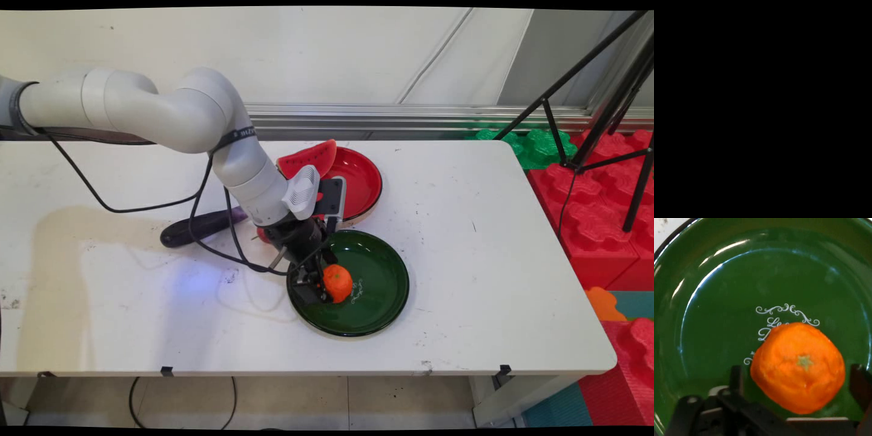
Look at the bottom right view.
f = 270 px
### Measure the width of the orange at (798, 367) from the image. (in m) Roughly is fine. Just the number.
0.06

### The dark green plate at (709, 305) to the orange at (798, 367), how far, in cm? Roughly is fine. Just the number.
10

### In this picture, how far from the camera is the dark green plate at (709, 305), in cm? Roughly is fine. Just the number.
23

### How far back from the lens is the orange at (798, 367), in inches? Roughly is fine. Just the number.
7

